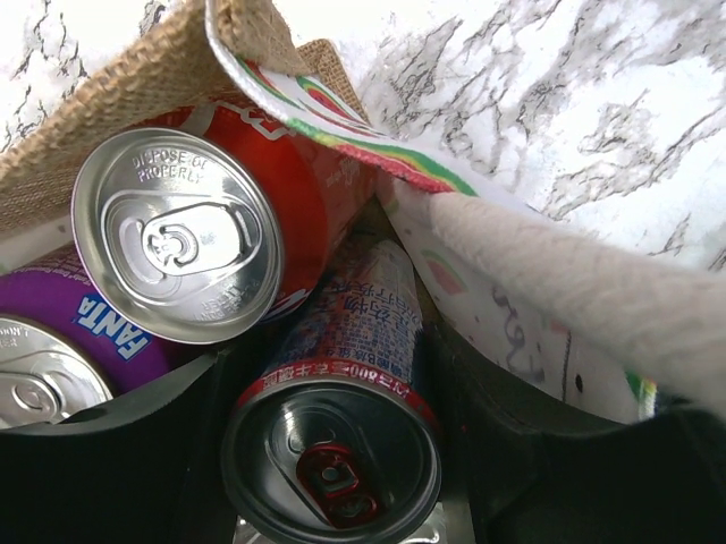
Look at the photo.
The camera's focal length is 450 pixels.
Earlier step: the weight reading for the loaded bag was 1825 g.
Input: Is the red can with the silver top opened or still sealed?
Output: Still sealed
Input: What is the direct line distance between the red can located at (182, 244) and the blue can located at (346, 374)? Tell me briefly.
Output: About 4.9 centimeters apart.
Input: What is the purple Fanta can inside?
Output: A burlap bag
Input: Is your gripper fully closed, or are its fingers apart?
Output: Fingers apart, around a can
Input: Could you work out the distance between the spot at (62, 91) and the spot at (402, 376)? Answer in a sentence.
Output: I get 21.9 centimeters.
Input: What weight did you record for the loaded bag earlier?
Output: The recorded weight of the loaded bag was 1825 g.
Input: If I drew a straight line from the spot at (197, 521) to the spot at (193, 200), how long would it be? Tell me briefly.
Output: Best guess: 6.7 centimeters.
